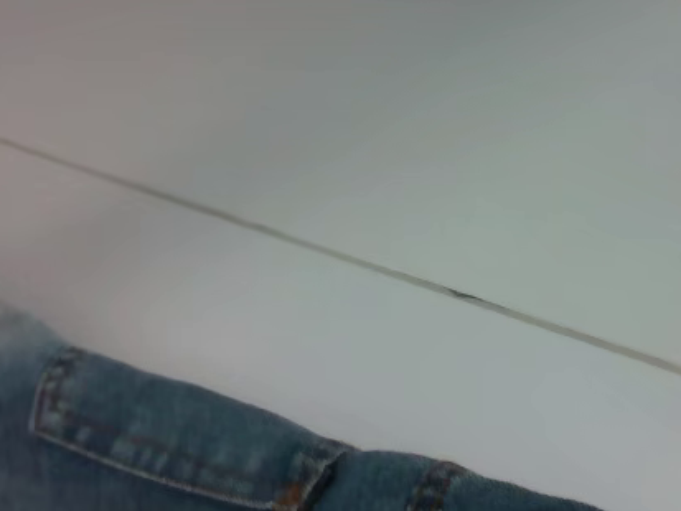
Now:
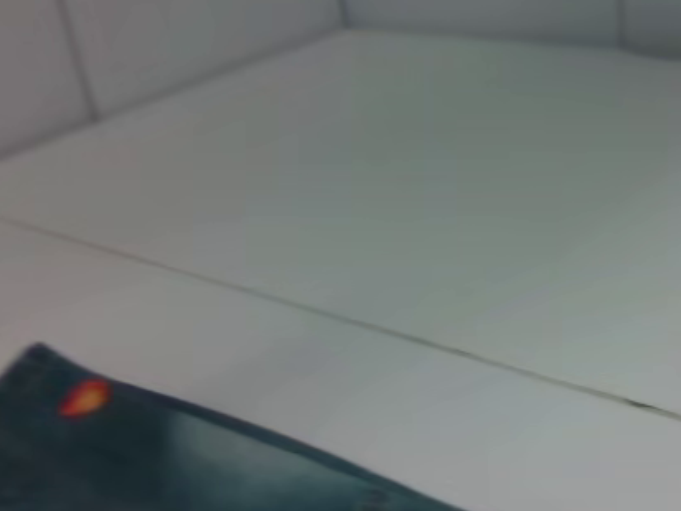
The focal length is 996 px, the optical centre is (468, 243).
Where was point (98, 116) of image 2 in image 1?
out of view
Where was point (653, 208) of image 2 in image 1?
[482, 59]
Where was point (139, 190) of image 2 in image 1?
out of view
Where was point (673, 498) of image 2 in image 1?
[474, 407]
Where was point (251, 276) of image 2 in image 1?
[4, 127]
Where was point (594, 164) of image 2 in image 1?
[421, 3]
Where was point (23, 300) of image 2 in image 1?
out of view
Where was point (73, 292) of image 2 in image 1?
out of view
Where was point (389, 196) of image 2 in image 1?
[183, 33]
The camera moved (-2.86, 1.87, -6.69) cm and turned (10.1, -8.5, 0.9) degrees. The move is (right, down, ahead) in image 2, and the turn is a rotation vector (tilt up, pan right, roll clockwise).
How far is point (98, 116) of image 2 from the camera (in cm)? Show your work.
In image 1: out of view, so can't triangulate
Depth: about 95.1 cm
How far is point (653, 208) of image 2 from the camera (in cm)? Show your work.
In image 1: (482, 59)
Lens distortion: small
With the camera's turn undone = (482, 59) rotated by (-10.1, 8.5, -0.9) degrees = (629, 234)
Disparity in y = 234 - 208 = 26 px
Pixels from centre = 234 - 243 = -9 px
Depth = (focal length * move down - pixels from centre * move ahead) / disparity = (996 * 1.87 - (-9) * (-6.69)) / 26 = (1862.52 - 60.21) / 26 = 1802.31 / 26 = 69.3 cm
